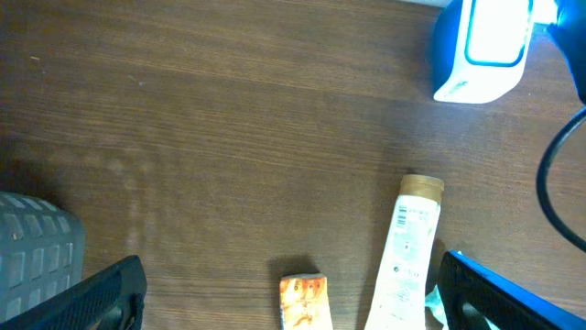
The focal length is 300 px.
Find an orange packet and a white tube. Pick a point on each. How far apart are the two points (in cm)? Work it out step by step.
Orange packet: pixel (304, 301), depth ≈ 32.8 cm
White tube: pixel (409, 247), depth ≈ 34.0 cm
Gap across the image ≈ 13.3 cm
Depth gap = 34.0 - 32.8 = 1.2 cm
Total distance = sqrt(gap across the image^2 + depth gap^2) = sqrt(13.3^2 + 1.2^2) = 13.4 cm
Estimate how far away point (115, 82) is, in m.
0.37
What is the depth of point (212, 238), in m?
0.35
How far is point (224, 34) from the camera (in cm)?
39.0
